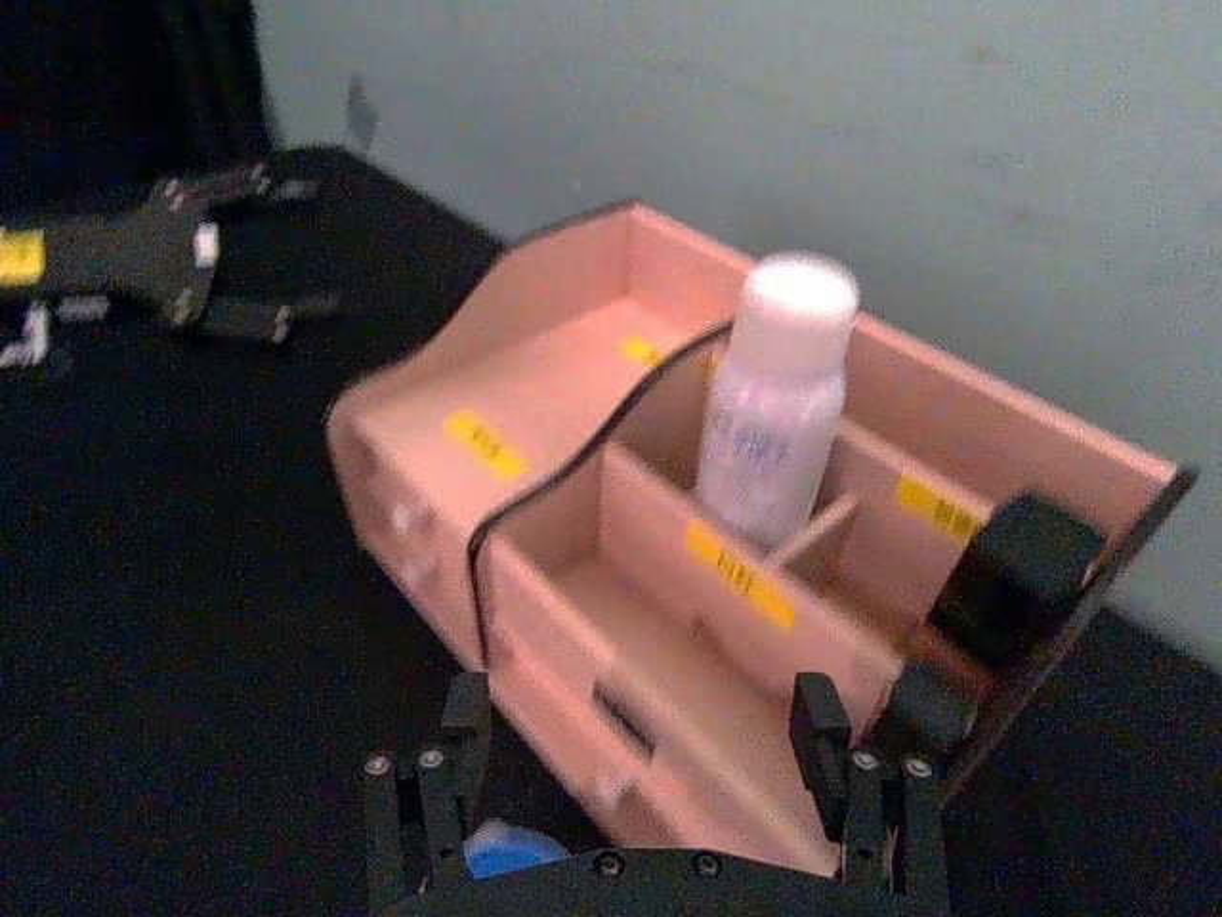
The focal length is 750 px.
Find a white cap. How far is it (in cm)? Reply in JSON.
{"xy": [799, 297], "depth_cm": 22.0}
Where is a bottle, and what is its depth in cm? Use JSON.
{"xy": [778, 386], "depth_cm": 23.3}
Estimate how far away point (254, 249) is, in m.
0.641
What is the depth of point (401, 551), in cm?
37.8
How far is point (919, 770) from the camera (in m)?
0.133
